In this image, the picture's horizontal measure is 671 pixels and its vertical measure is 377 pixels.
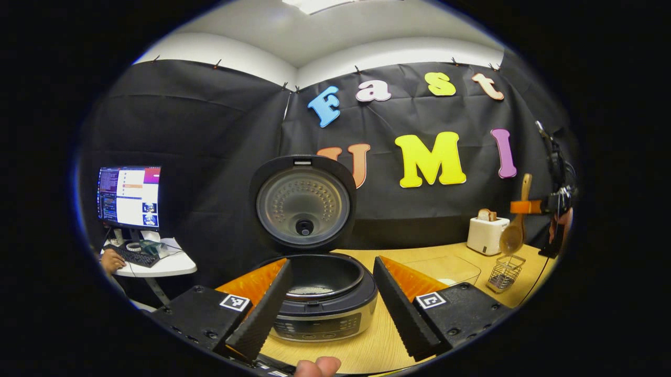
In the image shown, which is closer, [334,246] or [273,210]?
[273,210]

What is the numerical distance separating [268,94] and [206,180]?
0.762 m

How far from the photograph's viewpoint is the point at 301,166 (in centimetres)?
27.8

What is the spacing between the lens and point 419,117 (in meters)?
0.700

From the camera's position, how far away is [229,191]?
0.734 meters

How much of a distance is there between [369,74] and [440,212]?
1023 millimetres

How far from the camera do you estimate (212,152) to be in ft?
2.137

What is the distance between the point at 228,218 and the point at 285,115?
0.844 meters

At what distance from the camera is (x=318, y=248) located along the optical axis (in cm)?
35.2

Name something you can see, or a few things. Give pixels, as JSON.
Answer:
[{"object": "monitor", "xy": [128, 195]}, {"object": "separate white table", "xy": [168, 266]}, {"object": "wire chopstick holder", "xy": [502, 273]}, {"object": "clear container", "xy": [445, 270]}, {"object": "spoon", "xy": [514, 235]}, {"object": "wooden worktop", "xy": [366, 345]}]

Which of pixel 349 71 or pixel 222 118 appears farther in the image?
pixel 349 71

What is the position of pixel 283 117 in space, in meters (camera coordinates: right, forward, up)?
(-0.354, 1.027, 0.584)

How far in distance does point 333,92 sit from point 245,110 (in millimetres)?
572

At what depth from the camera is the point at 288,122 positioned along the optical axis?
1017 millimetres

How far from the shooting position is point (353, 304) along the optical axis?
16.4 cm

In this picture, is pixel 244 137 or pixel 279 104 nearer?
pixel 244 137

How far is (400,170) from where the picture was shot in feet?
2.463

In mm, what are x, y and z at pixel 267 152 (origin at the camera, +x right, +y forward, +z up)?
(-405, 929, 263)
